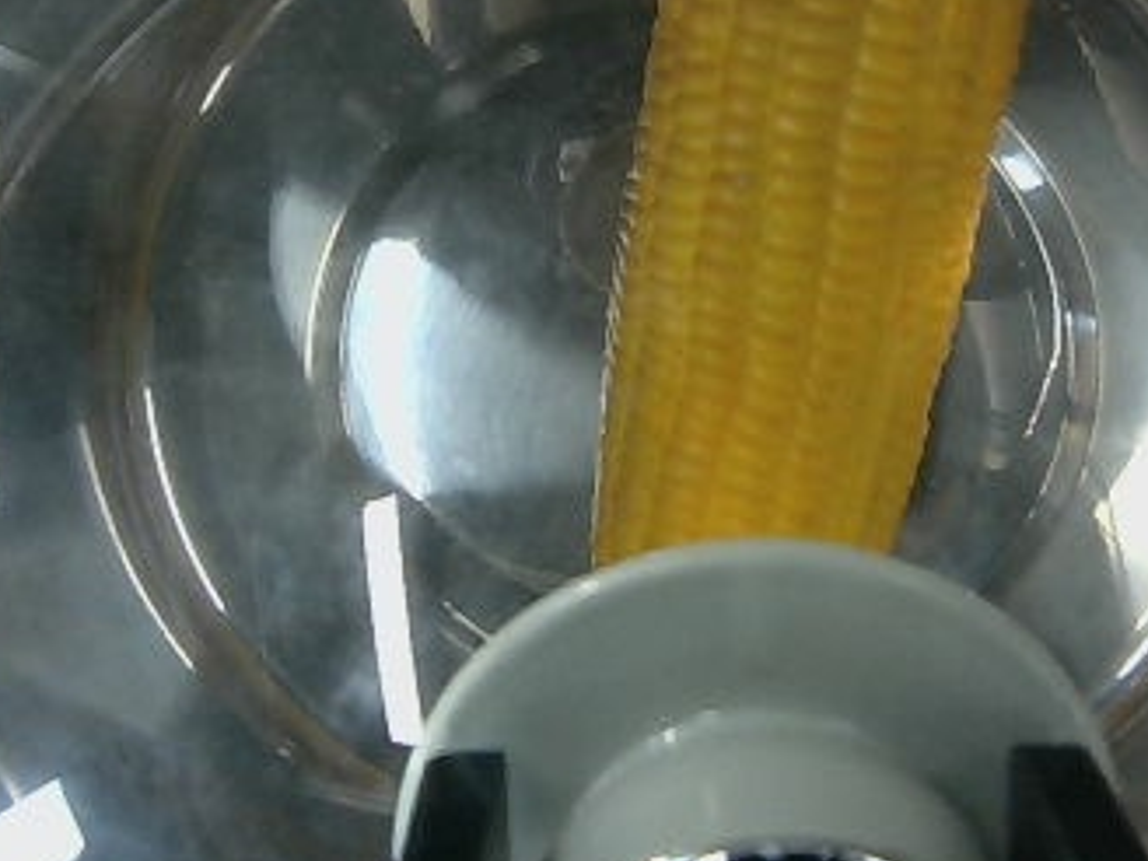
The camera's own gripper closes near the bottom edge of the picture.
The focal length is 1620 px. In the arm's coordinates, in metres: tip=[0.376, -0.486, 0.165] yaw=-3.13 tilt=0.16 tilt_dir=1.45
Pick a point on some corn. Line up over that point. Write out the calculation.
Corn: pixel (820, 204)
Going straight down, the gripper lands at: (730, 528)
Offset right in the image ≈ 0.013 m
Offset up in the image ≈ 0.048 m
Image right, in the arm's axes = (cos(yaw), sin(yaw)) = (cos(-3.13), sin(-3.13)) = (-1.000, -0.012)
Image up, in the arm's axes = (-sin(yaw), cos(yaw)) = (0.012, -1.000)
Move = offset right × image right + offset up × image up = 0.013 × (-1.000, -0.012) + 0.048 × (0.012, -1.000) = (-0.012, -0.048) m
New position = tip + move = (0.376, -0.486) + (-0.012, -0.048) = (0.364, -0.534) m
Distance to move = √((-0.012)² + (-0.048)²) = 0.049 m
Lined up already (within 0.02 m)? 0.049 ≥ 0.02, so no
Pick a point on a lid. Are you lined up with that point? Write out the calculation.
Lid: pixel (138, 309)
Going straight down, the gripper lands at: (730, 528)
Offset right in the image ≈ -0.085 m
Offset up in the image ≈ 0.030 m
Image right, in the arm's axes = (cos(yaw), sin(yaw)) = (cos(-3.13), sin(-3.13)) = (-1.000, -0.012)
Image up, in the arm's axes = (-sin(yaw), cos(yaw)) = (0.012, -1.000)
Move = offset right × image right + offset up × image up = -0.085 × (-1.000, -0.012) + 0.030 × (0.012, -1.000) = (0.085, -0.029) m
New position = tip + move = (0.376, -0.486) + (0.085, -0.029) = (0.461, -0.515) m
Distance to move = √(0.085² + (-0.029)²) = 0.090 m
Lined up (within 0.02 m)? 0.090 ≥ 0.02, so no
